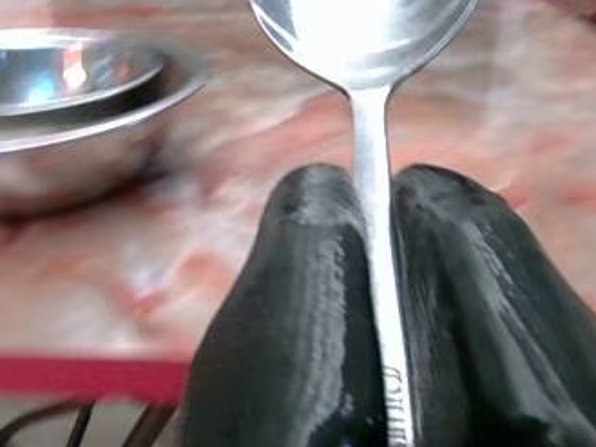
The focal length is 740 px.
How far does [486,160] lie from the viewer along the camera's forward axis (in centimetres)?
38.6

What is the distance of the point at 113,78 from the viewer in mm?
369

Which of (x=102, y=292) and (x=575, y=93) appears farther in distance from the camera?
(x=575, y=93)

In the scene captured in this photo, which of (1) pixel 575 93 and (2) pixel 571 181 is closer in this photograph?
(2) pixel 571 181

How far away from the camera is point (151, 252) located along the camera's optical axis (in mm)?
285

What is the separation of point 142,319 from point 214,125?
18.4 centimetres

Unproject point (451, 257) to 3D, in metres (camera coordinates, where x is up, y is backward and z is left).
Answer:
(-0.003, -0.074, -0.015)

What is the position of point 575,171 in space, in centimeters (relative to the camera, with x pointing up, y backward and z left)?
(2.7, -37.7, -14.1)

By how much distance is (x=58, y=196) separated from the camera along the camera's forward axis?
296 millimetres

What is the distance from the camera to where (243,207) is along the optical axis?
12.56 inches

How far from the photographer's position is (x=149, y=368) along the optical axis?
22.9 centimetres

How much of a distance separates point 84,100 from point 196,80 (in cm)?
5.3

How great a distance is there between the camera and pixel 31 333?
0.784 ft

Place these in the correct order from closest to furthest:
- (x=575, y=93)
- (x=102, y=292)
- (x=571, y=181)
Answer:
(x=102, y=292) → (x=571, y=181) → (x=575, y=93)

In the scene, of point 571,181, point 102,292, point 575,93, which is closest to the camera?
point 102,292

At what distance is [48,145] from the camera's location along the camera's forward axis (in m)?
0.270

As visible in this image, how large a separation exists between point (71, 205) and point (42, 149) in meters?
0.045

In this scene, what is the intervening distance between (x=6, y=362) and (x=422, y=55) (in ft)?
0.565

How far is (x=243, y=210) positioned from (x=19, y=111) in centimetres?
10.0

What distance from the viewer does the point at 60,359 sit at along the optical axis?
0.230 metres

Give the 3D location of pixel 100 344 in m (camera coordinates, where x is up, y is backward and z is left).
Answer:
(-0.039, -0.233, 0.064)

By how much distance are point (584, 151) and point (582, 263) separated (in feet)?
0.423
